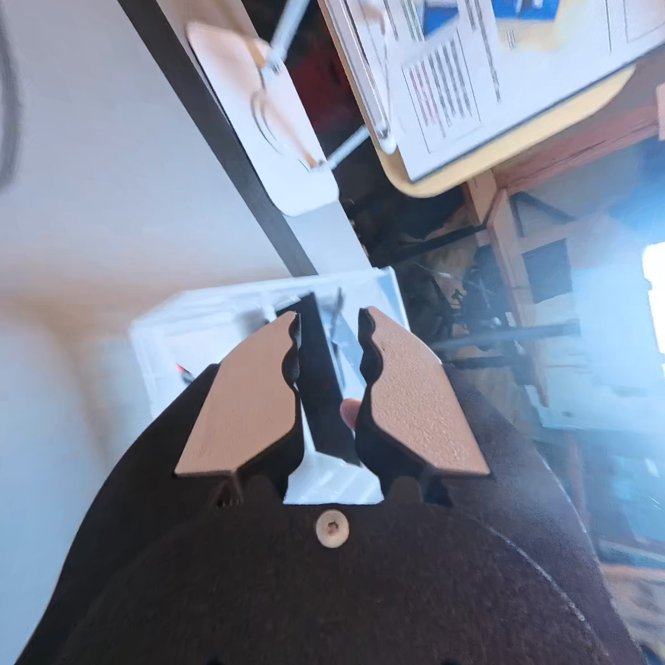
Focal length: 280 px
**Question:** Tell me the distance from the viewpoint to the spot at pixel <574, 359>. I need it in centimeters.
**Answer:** That's 432.1 cm.

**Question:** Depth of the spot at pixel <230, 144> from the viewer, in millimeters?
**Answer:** Looks like 339 mm.

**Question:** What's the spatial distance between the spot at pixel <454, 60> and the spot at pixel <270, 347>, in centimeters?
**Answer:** Roughly 33.7 cm.

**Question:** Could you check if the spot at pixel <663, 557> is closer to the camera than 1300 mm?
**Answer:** no

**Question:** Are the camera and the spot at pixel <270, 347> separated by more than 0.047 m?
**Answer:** yes

